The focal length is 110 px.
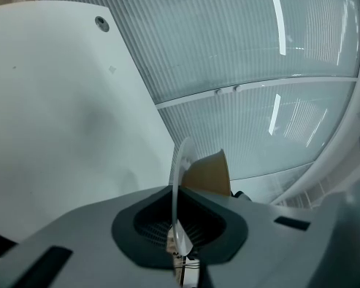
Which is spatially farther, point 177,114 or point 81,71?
point 177,114

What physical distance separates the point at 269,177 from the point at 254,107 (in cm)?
111.9

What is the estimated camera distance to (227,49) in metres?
0.36

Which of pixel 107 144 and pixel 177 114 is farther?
pixel 177 114

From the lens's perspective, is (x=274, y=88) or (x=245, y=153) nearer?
(x=274, y=88)

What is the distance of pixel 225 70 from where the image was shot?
1.419 feet

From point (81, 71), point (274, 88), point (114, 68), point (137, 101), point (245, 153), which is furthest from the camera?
point (245, 153)

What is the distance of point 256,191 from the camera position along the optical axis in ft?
4.91

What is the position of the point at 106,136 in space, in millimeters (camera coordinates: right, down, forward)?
(-183, -16, 241)

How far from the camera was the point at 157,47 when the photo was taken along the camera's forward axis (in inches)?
14.69

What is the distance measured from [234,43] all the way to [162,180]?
69.8cm

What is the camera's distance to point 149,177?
40.6 cm

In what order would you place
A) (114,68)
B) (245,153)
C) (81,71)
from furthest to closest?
(245,153) > (114,68) > (81,71)

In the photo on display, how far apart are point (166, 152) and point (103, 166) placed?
0.38 metres

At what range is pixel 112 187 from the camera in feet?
0.79

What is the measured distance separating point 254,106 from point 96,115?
733mm

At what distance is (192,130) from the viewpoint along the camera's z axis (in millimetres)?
725

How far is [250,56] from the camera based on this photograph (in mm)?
362

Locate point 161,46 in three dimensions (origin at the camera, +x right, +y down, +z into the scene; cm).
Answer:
(-8.0, -42.4, 37.1)

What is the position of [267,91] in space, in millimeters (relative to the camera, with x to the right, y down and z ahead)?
(482, -278, 473)

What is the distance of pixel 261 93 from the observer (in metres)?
0.49

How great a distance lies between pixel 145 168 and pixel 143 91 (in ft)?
1.04

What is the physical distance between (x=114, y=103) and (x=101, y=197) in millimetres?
246
